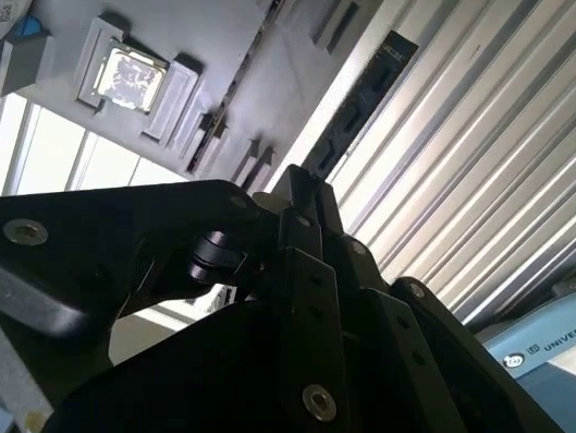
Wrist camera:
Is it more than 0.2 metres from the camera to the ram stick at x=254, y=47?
Yes
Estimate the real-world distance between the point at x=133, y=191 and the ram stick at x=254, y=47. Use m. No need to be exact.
0.19 metres
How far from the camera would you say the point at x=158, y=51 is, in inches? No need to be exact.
10 inches
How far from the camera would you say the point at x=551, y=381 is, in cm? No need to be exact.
37 centimetres
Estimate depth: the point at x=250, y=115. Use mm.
277 millimetres
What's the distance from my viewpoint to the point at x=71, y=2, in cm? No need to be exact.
24 centimetres
